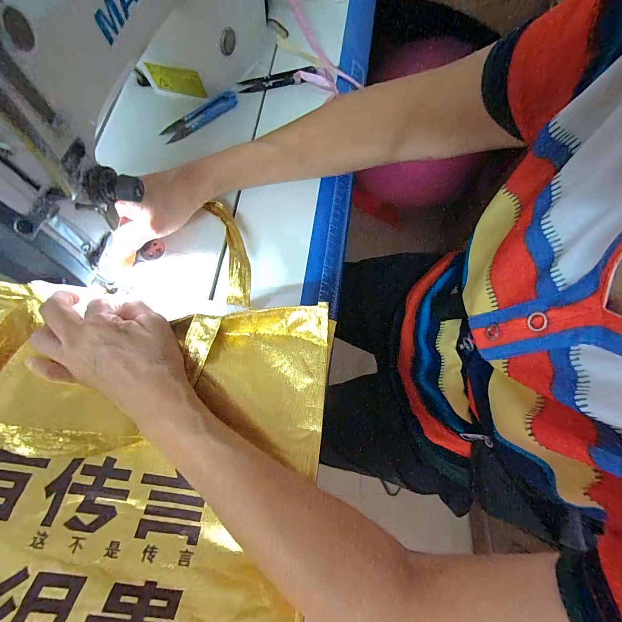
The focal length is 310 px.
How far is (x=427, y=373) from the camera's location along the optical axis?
365mm

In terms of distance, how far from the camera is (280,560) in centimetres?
18.7

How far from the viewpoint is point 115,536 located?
0.745ft

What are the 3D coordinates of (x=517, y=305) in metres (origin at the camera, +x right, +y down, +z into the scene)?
(0.164, -0.004, 0.246)

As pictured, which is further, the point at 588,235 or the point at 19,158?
the point at 588,235

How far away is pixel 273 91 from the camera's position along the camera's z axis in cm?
40.0

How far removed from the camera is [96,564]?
21.6 cm

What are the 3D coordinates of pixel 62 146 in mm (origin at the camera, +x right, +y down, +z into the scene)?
(-139, -92, 174)

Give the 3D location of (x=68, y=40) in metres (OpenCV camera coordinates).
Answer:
(-0.132, -0.147, 0.168)

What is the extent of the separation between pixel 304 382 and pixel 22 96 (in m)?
0.245

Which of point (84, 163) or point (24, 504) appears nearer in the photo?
point (84, 163)

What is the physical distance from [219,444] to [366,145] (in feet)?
0.973

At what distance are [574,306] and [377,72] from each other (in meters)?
0.808

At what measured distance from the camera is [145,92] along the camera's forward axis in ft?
1.267

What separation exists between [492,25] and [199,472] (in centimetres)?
95.5

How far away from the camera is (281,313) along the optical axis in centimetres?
27.5

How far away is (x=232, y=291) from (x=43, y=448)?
18.4cm

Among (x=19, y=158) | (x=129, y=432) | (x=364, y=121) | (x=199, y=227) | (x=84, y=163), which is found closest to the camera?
(x=19, y=158)

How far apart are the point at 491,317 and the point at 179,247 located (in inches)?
12.23

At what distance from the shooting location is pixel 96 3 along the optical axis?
177mm

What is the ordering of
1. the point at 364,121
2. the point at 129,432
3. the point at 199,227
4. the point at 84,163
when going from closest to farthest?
1. the point at 84,163
2. the point at 129,432
3. the point at 364,121
4. the point at 199,227

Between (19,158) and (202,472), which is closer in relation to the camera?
(19,158)

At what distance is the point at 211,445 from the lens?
220 millimetres
